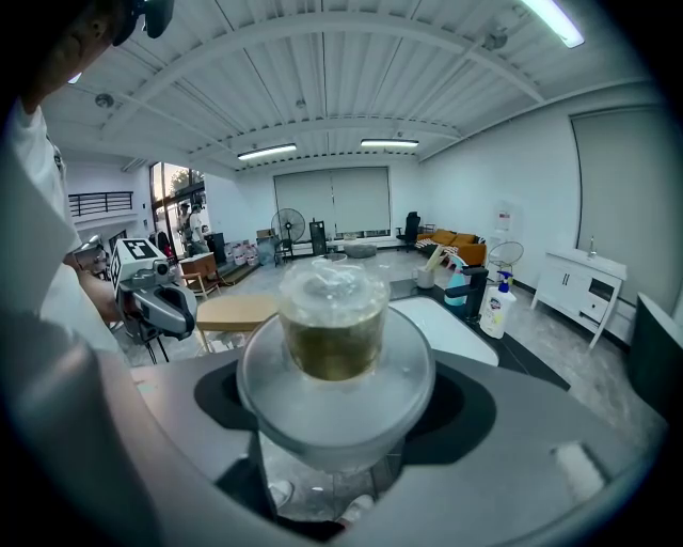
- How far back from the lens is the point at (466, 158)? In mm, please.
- 2541 mm
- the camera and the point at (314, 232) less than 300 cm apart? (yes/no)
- no
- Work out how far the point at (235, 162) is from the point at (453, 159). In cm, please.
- 565.9 cm
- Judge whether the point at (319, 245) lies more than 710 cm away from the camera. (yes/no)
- no
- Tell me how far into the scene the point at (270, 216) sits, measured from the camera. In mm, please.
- 4734 mm
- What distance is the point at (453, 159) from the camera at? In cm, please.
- 295.4 cm
